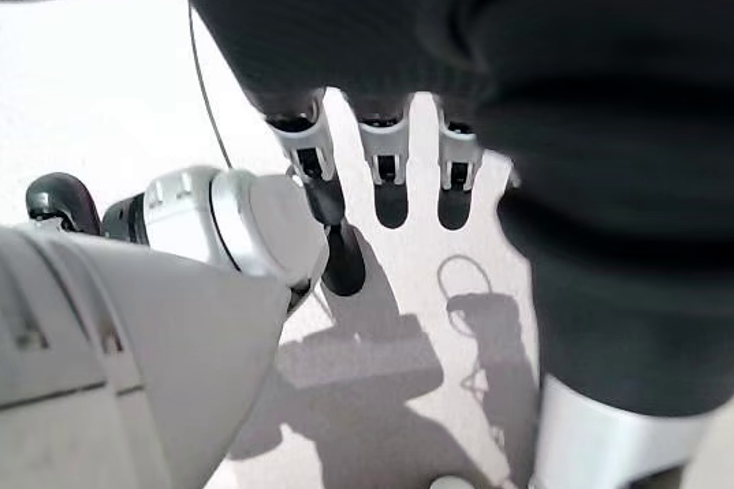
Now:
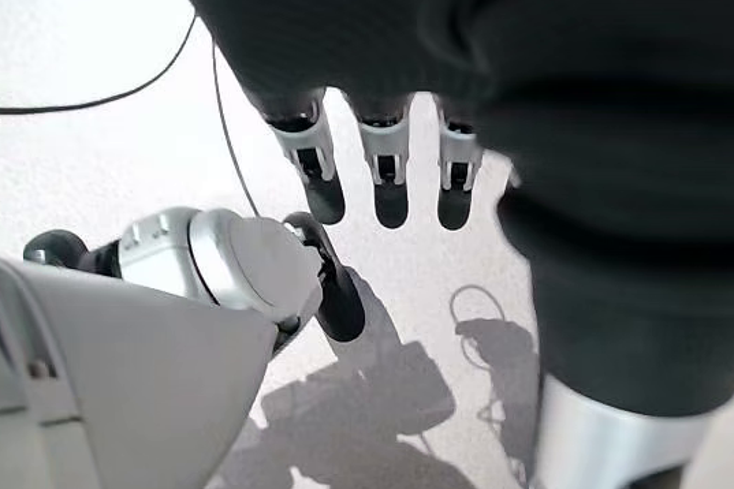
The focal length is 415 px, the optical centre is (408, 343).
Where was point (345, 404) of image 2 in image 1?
[345, 361]
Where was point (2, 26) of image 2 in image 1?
out of view
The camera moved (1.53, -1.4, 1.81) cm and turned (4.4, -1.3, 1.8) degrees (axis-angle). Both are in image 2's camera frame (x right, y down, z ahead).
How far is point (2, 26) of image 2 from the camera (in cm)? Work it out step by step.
In image 1: out of view, so can't triangulate
Estimated depth ≈ 51.5 cm
